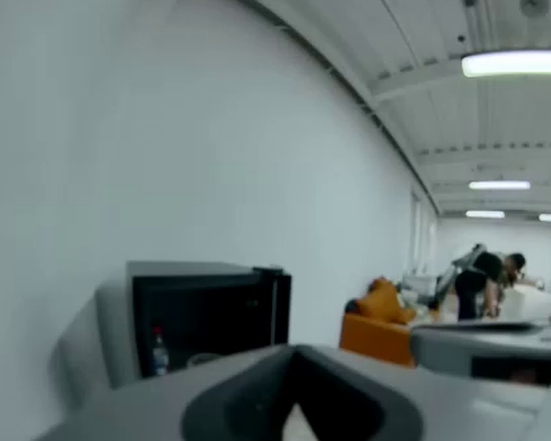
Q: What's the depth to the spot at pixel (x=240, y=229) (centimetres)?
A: 102
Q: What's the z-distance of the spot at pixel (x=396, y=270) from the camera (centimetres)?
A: 227
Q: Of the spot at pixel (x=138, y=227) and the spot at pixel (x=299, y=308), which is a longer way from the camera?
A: spot at pixel (x=299, y=308)
